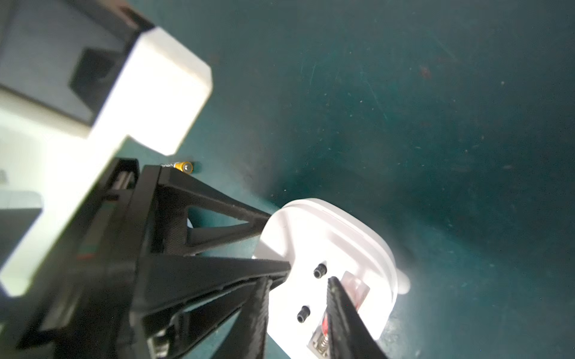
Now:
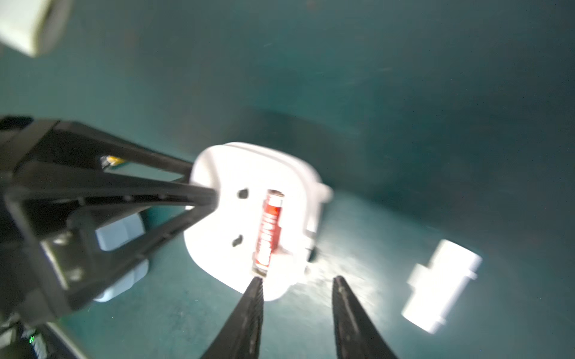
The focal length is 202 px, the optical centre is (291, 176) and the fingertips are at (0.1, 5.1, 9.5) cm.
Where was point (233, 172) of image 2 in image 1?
[309, 242]
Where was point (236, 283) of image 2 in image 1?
[297, 356]
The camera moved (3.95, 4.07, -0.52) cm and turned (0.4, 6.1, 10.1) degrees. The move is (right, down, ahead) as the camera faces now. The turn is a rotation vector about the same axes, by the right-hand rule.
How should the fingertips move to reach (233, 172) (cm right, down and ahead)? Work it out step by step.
Match in image 1: (309, 242)
Lens distortion: small
Without the rotation = (309, 242) rotated by (-0.4, -6.1, -10.1) degrees = (299, 241)
Shift in y = 241 - 172 = 69 px
Pixels from centre = 241 - 176 = 65 px
Depth = (focal length · move down - pixels from centre · move ahead) / shift = (202 · 4.07 - 65 · (-0.52)) / 69 = (822.14 - (-33.8)) / 69 = 855.94 / 69 = 12.4 cm
Right of the camera = (x - centre x) · depth / focal length = (233 - 291) · 12.4 / 202 = -3.6 cm
Down from the camera = (y - centre y) · depth / focal length = (172 - 176) · 12.4 / 202 = -0.2 cm
From the fingertips = (right, down, depth) - fingertips = (-3.6, -0.2, 12.4) - (0.1, 5.1, 9.5) = (-3.7, -5.3, 2.9) cm
Would closing now pinch that exact spot? no
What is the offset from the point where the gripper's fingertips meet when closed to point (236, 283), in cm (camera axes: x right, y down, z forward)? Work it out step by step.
Match in image 1: (297, 356)
Lens distortion: small
Without the rotation = (297, 356) rotated by (-0.4, -6.1, -10.1) degrees = (307, 356)
Shift in y = 356 - 283 = 73 px
Pixels from centre = 356 - 176 = 180 px
Depth = (focal length · move down - pixels from centre · move ahead) / shift = (202 · 4.07 - 180 · (-0.52)) / 73 = (822.14 - (-93.6)) / 73 = 915.74 / 73 = 12.5 cm
Right of the camera ≈ -3.4 cm
Down from the camera ≈ 6.2 cm
From the fingertips = (right, down, depth) - fingertips = (-3.4, 6.2, 12.5) - (0.1, 5.1, 9.5) = (-3.5, 1.1, 3.0) cm
Would closing now pinch that exact spot? no
